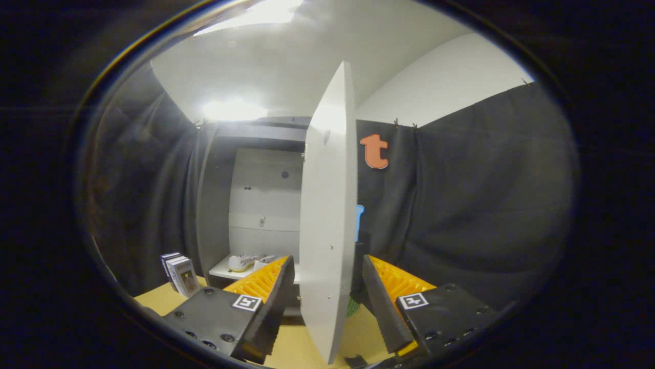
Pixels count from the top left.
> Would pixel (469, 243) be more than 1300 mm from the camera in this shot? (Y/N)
N
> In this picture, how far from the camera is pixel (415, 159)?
1018 mm
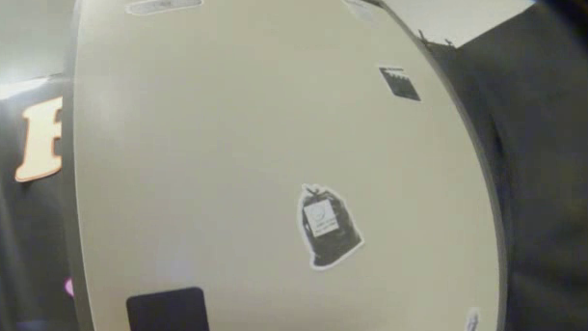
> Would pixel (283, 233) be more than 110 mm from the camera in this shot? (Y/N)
Y
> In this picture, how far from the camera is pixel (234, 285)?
143 mm
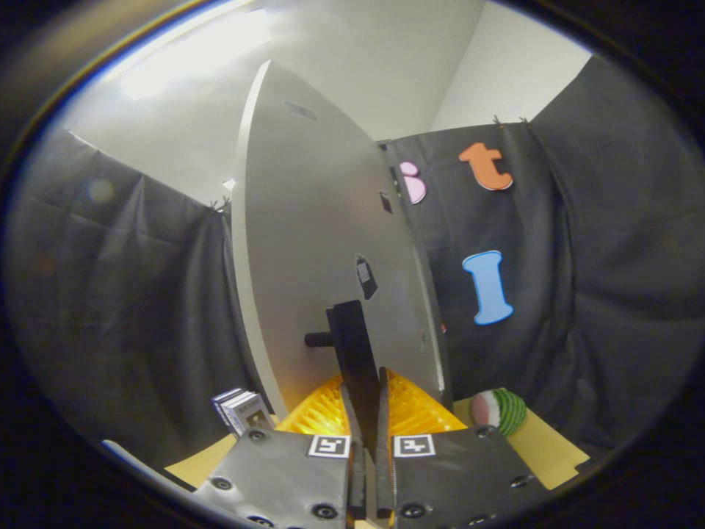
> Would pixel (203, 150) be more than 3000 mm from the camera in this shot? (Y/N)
N
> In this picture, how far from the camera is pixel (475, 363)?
789 mm
